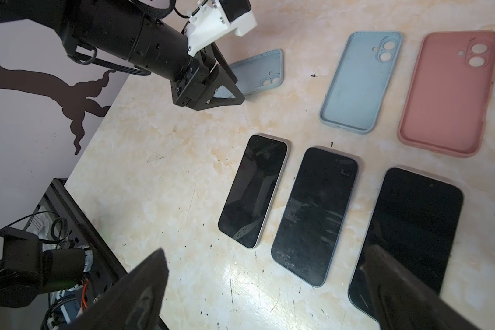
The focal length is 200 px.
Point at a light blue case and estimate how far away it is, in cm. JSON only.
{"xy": [350, 109], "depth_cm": 28.6}
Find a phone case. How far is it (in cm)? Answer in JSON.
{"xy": [449, 93], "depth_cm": 24.2}
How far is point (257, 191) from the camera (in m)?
0.299
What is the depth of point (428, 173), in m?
0.227
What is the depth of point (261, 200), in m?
0.292
